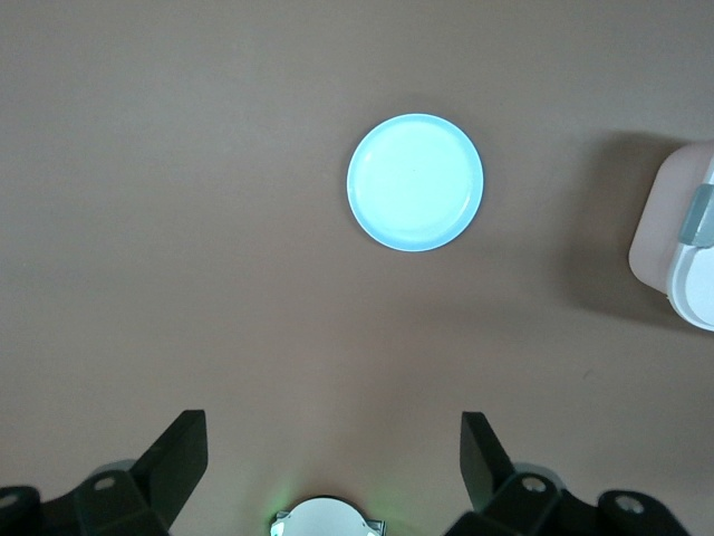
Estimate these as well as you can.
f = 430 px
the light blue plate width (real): 18.5 cm.
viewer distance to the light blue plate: 60.1 cm.
